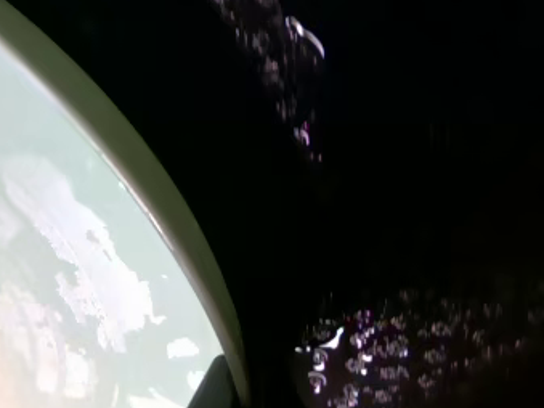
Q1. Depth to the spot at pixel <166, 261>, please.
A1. 9.1 cm

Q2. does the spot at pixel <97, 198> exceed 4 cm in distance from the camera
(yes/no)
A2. Yes

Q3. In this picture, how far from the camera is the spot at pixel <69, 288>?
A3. 10.4 cm

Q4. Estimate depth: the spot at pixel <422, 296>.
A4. 8.6 cm

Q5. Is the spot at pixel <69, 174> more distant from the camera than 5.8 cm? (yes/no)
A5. Yes

